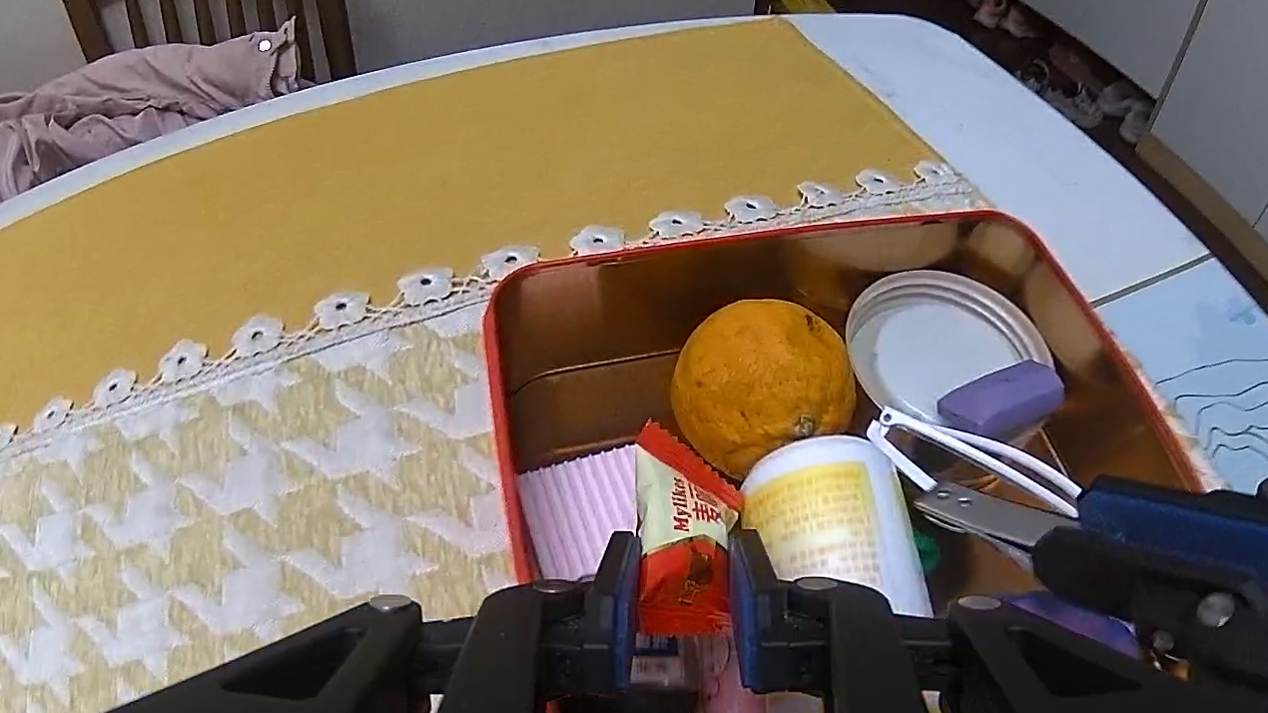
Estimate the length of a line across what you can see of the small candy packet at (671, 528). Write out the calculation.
True span ≈ 2.0 cm
Edge pixels: (638, 528), (731, 528)
Span in the image = 731 − 638 = 93 px
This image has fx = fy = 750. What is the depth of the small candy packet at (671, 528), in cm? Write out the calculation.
Distance from the camera = focal length × true span / span in the image = 750 × 2.0 / 93 = 16.1 cm
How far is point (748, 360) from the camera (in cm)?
20.2
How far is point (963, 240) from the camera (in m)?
0.250
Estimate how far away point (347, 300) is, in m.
0.276
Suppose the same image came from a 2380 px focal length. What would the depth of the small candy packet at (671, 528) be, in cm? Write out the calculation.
Distance from the camera = focal length × true span / span in the image = 2380 × 2.0 / 93 = 51.2 cm
